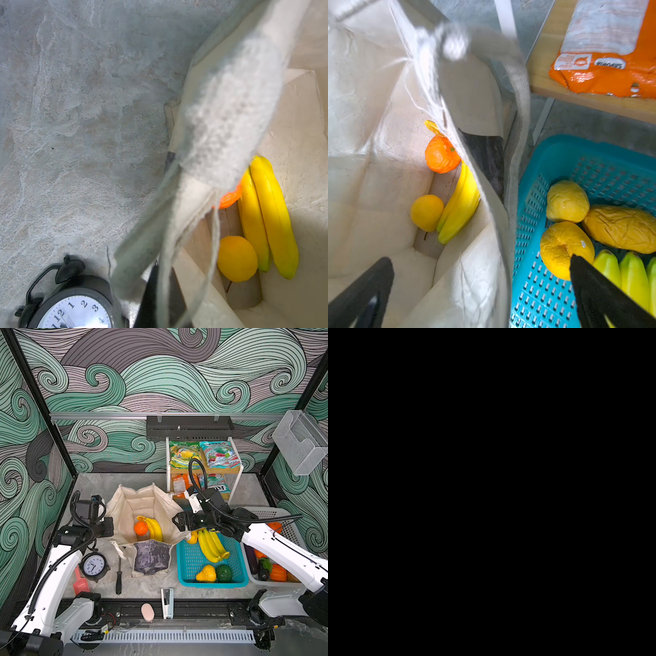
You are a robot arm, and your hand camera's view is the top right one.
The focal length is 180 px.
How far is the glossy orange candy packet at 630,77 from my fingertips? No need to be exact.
18 cm.
